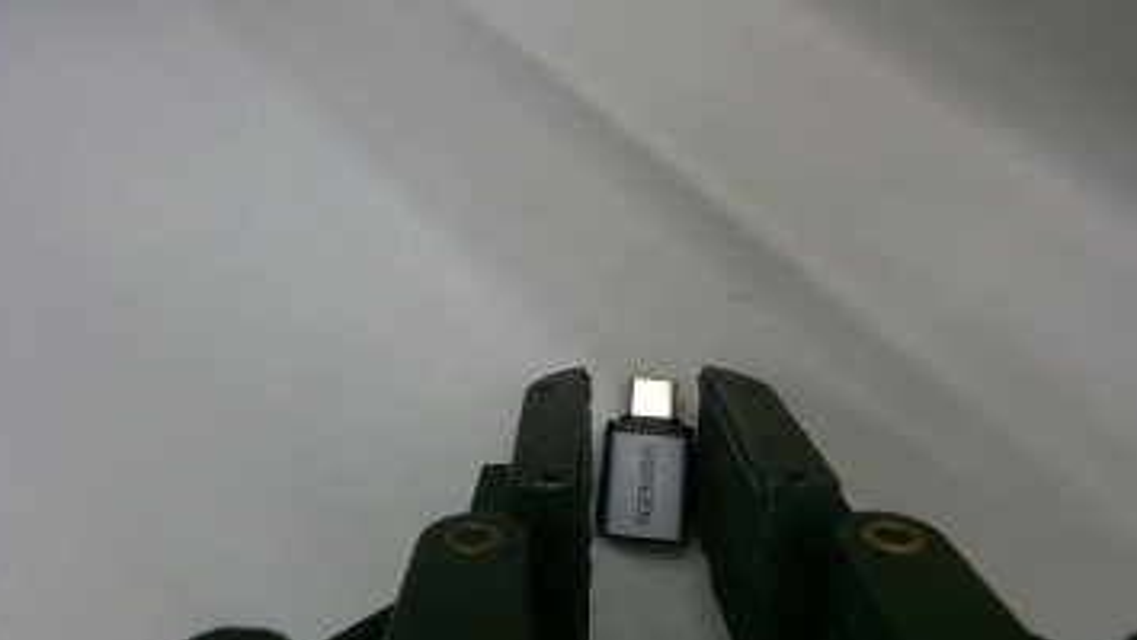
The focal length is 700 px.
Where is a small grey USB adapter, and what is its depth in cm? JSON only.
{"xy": [638, 507], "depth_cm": 10.8}
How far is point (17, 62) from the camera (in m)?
0.147
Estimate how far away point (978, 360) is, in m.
0.115
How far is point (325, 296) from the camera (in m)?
0.126
